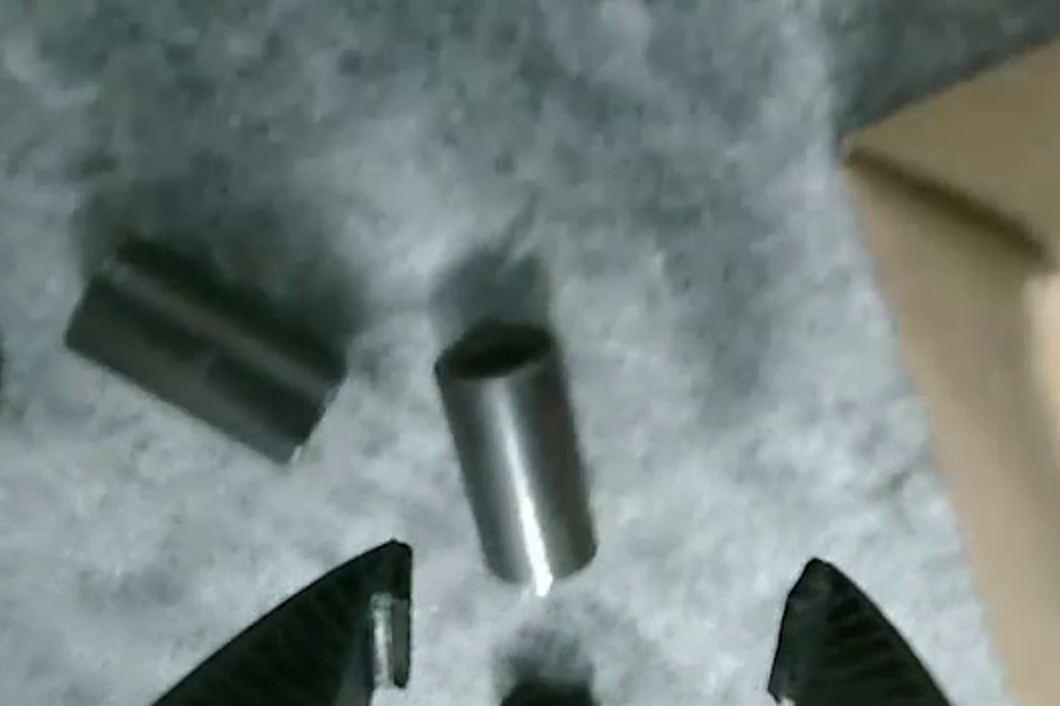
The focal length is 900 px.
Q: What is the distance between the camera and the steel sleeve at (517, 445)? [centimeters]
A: Maybe 12.2 centimeters.
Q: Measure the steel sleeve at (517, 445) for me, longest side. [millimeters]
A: It's 38 millimeters long.
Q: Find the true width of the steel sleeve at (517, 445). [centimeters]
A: The steel sleeve at (517, 445): about 1.7 centimeters.
